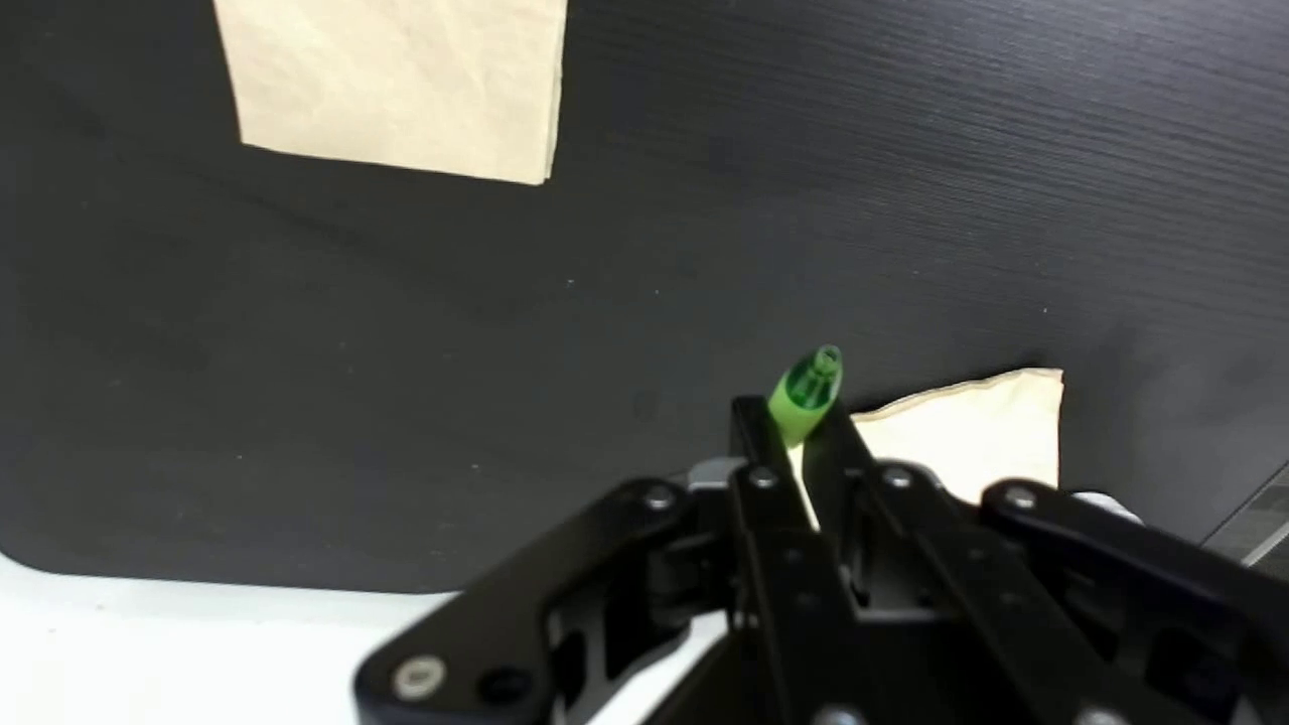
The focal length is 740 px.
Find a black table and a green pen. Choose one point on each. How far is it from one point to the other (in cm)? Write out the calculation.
Black table: at (384, 353), depth ≈ 31.9 cm
Green pen: at (805, 396), depth ≈ 15.3 cm
Difference in the image plane ≈ 14.7 cm
Depth difference = 31.9 - 15.3 = 16.6 cm
Distance = √(difference in the image plane² + depth difference²) = √(14.7² + 16.6²) = 22.2 cm
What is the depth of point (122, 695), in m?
0.385
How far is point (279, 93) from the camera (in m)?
0.248
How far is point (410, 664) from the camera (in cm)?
8.5
